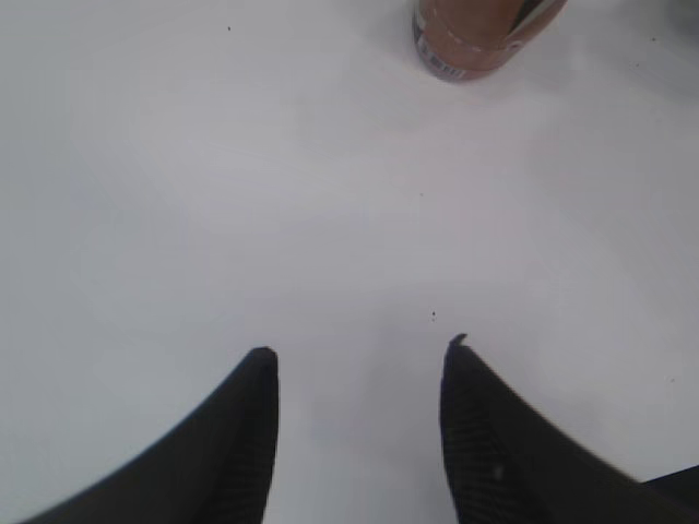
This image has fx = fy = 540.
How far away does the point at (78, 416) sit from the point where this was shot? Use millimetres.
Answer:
294 mm
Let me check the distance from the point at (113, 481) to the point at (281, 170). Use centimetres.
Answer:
23.4 cm
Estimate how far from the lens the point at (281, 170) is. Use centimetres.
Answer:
29.3 cm
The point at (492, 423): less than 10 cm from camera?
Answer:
Yes
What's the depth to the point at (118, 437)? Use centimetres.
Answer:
29.5 cm
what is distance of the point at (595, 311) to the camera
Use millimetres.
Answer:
305 mm
